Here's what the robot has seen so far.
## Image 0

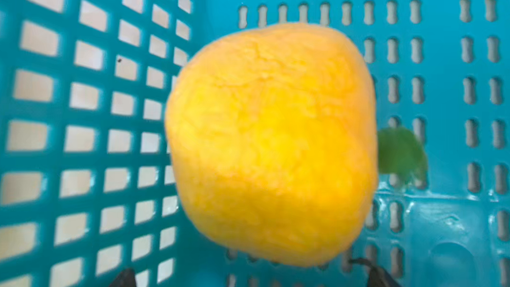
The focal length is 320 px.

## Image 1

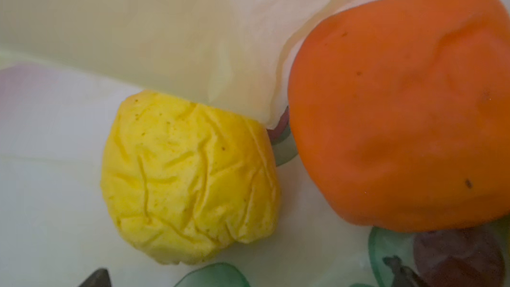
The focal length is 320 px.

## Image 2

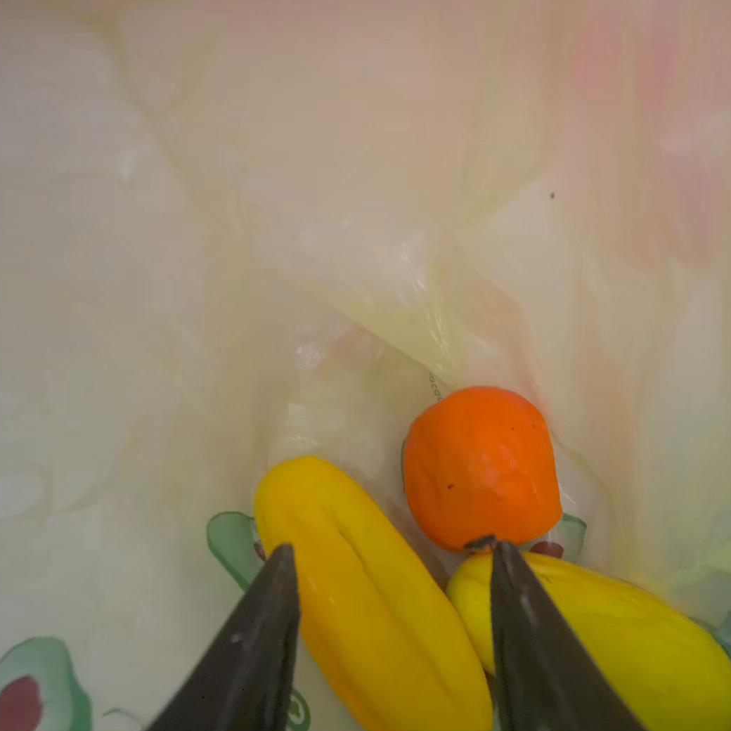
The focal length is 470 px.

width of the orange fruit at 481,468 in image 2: 7 cm
